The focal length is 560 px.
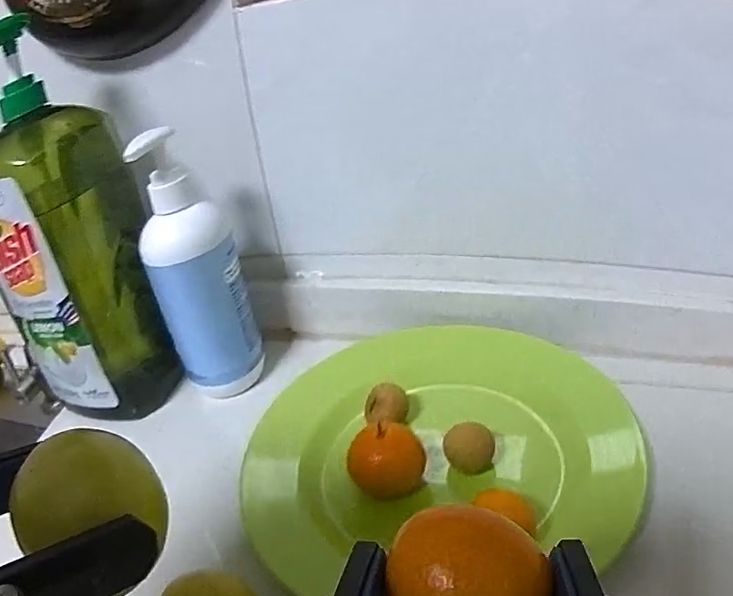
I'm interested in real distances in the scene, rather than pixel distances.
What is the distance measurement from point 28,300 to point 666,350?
0.434 meters

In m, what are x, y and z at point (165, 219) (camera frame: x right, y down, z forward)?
(-0.124, -0.051, 0.328)

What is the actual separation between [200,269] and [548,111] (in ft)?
0.736

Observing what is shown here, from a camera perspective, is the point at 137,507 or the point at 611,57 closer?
the point at 137,507

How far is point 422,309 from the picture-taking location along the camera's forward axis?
0.391 metres

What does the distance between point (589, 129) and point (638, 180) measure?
0.044 metres

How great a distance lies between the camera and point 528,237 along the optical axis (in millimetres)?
354

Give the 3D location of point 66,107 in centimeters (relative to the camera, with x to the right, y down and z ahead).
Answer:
(-20.0, -13.2, 31.8)

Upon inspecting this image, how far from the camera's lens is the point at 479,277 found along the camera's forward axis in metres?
0.378

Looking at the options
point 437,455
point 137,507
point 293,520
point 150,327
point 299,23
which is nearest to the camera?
point 137,507

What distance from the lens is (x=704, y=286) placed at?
32.5cm

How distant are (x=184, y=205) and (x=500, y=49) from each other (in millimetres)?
204

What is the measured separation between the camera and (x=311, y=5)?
31.4cm

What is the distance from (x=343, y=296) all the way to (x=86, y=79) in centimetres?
27.4

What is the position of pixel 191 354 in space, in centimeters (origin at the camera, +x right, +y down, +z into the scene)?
(-11.8, 3.4, 36.4)

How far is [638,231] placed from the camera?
0.326m

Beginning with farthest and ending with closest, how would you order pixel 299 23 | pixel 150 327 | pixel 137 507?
pixel 150 327, pixel 299 23, pixel 137 507

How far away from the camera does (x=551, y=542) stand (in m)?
0.232

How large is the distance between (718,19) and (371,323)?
30.9 centimetres

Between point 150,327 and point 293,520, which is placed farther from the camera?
point 150,327

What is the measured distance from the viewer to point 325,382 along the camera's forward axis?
13.91 inches

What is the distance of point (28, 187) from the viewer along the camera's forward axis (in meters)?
0.290

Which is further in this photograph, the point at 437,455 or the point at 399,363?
the point at 399,363
